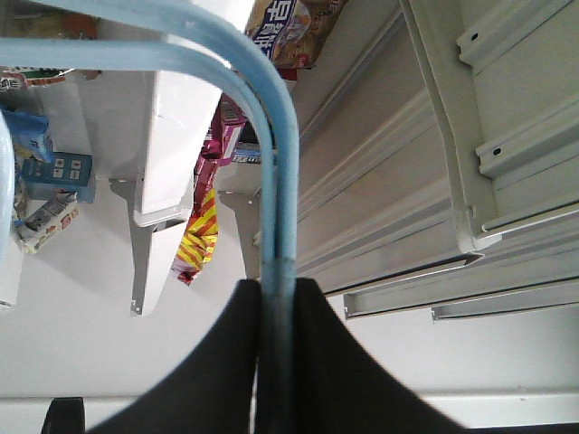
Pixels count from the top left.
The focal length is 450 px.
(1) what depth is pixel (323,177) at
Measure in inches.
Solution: 31.1 inches
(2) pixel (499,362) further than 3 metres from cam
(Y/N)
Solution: N
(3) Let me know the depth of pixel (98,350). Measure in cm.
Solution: 122.5 centimetres
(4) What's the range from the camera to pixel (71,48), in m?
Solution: 0.123 metres
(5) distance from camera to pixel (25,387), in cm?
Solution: 114.9 centimetres
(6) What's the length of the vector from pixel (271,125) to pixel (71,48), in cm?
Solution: 6.4 centimetres
